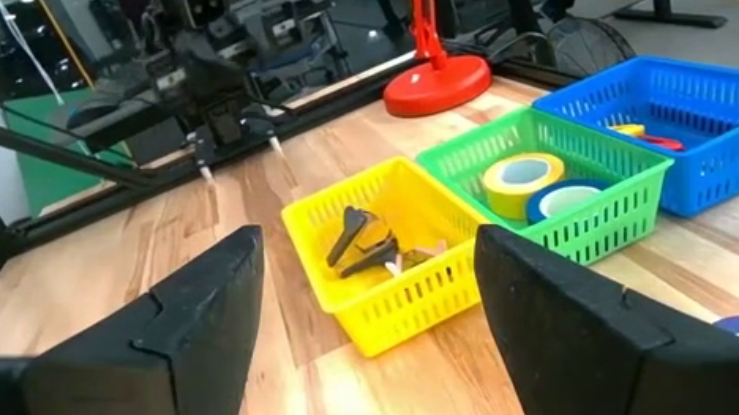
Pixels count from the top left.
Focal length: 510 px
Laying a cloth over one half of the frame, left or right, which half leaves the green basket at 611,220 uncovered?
left

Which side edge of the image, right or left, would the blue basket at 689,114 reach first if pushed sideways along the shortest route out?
right

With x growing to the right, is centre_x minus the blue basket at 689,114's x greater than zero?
no

